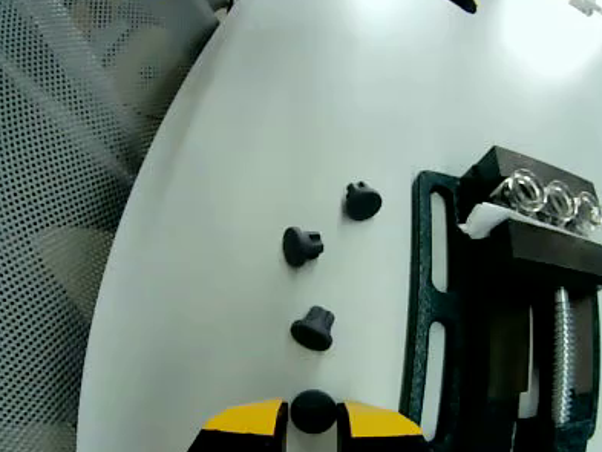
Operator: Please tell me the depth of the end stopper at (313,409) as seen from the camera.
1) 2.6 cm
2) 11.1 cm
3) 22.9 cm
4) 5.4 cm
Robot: 2
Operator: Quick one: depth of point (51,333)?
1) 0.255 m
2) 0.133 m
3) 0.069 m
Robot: 2
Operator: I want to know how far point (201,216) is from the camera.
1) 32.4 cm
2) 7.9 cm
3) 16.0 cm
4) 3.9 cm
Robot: 3
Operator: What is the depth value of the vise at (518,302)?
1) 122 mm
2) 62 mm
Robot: 1
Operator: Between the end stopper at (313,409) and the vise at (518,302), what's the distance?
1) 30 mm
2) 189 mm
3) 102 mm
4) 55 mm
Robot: 3
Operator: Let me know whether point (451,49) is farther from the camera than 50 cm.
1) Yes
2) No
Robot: 2
